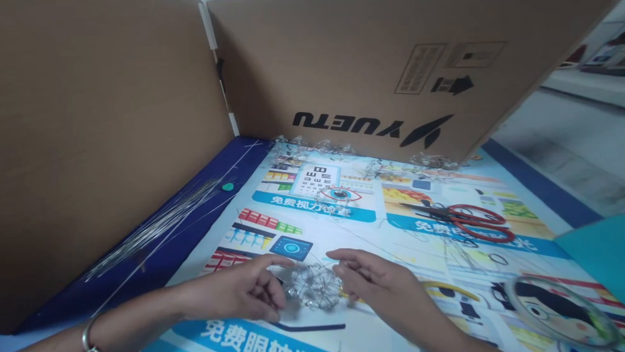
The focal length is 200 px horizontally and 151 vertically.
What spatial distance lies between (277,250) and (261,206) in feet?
0.38

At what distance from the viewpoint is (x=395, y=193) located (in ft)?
1.61

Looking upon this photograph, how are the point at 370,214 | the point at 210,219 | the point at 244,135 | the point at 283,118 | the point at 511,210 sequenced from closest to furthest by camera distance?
1. the point at 210,219
2. the point at 370,214
3. the point at 511,210
4. the point at 283,118
5. the point at 244,135

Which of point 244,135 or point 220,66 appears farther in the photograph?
point 244,135

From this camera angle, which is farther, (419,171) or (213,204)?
(419,171)

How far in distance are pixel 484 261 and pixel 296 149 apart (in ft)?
1.51

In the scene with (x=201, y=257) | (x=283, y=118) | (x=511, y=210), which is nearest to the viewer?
(x=201, y=257)

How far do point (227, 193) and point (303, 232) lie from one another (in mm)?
201

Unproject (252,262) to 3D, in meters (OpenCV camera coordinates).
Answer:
(-0.073, 0.138, 0.234)

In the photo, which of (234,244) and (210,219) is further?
(210,219)

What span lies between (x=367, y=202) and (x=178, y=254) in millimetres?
381

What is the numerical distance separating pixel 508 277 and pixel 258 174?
465 mm

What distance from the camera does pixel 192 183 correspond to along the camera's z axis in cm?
44.6

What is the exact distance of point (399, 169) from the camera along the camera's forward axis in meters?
0.53

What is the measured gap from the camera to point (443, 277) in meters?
0.34

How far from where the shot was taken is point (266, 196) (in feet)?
1.41

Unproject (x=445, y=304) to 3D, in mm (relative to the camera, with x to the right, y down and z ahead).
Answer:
(160, 217, 309)

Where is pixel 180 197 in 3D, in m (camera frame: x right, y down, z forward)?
(-0.301, 0.068, 0.402)

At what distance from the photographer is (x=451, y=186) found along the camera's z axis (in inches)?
21.03

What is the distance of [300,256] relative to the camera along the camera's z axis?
32.8cm

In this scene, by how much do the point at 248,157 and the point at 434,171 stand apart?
0.48m

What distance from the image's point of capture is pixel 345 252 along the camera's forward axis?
26.2 centimetres

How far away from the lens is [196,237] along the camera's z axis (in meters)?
0.32
